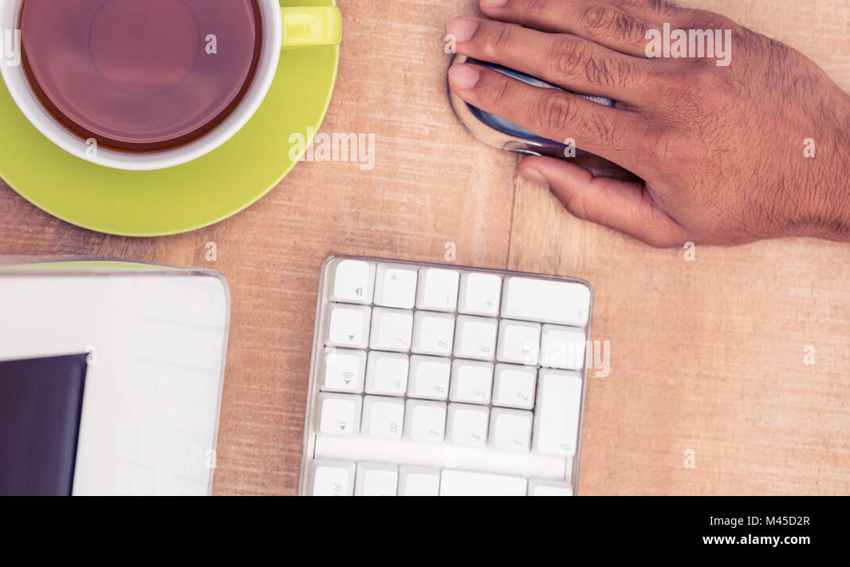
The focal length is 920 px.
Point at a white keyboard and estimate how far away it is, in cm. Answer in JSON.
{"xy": [445, 380], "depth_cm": 38.6}
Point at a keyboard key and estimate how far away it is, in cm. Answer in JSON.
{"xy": [546, 301], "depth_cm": 38.9}
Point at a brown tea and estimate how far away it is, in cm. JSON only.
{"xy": [139, 32], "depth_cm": 38.7}
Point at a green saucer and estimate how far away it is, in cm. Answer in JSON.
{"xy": [195, 177], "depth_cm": 38.9}
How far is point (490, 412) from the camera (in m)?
0.387
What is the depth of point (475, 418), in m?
0.385
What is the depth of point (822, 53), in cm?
41.9
